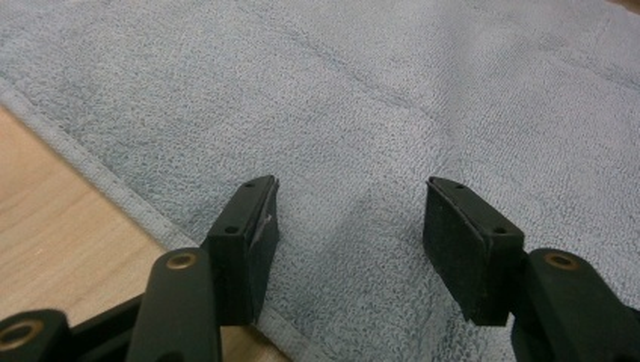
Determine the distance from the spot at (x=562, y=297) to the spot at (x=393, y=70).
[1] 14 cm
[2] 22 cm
[1] 14 cm
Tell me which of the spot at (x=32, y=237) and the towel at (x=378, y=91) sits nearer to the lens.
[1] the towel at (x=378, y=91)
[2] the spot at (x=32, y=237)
[2] the spot at (x=32, y=237)
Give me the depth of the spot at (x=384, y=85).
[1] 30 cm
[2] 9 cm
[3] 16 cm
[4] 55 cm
[3] 16 cm
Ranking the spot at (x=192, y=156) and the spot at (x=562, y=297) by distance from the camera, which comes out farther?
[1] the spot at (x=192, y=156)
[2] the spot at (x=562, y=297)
[1] the spot at (x=192, y=156)
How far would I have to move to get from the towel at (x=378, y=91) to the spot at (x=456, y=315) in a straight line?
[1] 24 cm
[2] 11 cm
[2] 11 cm
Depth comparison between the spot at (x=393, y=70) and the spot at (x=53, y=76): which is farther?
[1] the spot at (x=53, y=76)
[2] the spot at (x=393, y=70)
[2] the spot at (x=393, y=70)
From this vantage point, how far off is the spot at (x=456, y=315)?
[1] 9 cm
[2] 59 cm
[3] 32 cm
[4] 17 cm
[1] 9 cm
